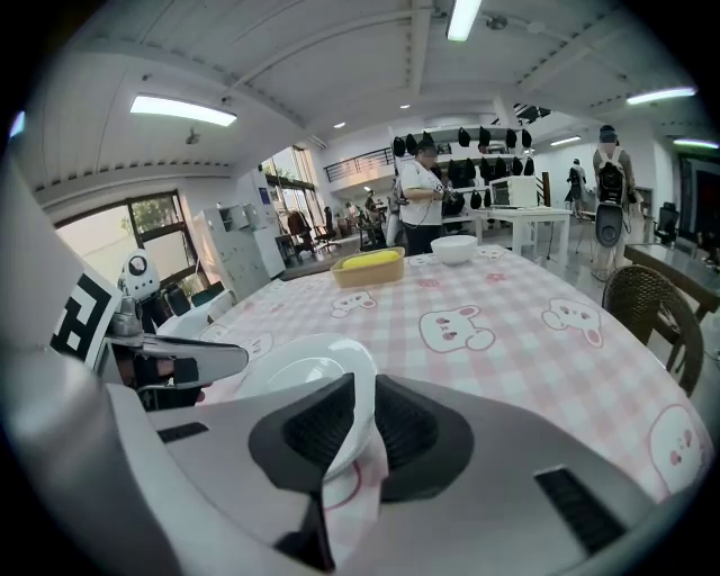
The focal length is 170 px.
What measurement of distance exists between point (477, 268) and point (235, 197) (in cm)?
427.0

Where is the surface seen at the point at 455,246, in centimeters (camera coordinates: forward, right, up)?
(31.3, 18.4, 9.1)

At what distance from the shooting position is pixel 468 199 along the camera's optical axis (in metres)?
1.910

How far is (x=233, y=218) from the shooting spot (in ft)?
8.061

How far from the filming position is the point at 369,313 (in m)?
0.262

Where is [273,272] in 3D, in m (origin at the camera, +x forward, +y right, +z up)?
(3.352, -1.912, 0.412)

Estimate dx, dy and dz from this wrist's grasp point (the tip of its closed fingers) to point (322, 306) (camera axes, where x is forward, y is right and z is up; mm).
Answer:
(219, -74, 25)

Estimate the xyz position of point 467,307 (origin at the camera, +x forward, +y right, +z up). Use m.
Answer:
(0.208, 0.139, -0.021)

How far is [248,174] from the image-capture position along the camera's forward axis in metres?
3.018

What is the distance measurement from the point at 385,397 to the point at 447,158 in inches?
104.12

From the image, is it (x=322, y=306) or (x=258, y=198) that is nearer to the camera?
(x=322, y=306)

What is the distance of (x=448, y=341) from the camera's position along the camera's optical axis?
16.8 centimetres

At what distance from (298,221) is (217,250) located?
2.357 metres

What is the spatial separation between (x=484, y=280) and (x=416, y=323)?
6.12 inches

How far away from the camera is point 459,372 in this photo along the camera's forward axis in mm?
131

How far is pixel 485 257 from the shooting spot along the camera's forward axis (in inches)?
13.30

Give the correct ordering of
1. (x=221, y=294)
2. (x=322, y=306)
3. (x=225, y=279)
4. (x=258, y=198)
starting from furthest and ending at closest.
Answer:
(x=258, y=198), (x=225, y=279), (x=221, y=294), (x=322, y=306)

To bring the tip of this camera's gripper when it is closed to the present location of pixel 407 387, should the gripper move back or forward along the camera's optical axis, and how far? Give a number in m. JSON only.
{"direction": "back", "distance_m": 0.025}

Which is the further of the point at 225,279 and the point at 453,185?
the point at 225,279

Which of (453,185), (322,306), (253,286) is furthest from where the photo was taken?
(253,286)

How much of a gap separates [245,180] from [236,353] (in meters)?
4.622

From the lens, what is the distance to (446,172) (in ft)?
5.983

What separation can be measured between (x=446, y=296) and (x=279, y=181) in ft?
17.181

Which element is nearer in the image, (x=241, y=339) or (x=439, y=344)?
(x=439, y=344)

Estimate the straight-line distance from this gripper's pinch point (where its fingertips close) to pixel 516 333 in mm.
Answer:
174

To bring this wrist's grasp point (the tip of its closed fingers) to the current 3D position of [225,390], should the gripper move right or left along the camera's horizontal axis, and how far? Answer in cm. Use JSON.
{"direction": "left", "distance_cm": 16.1}

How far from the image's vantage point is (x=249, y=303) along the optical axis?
43.3 centimetres
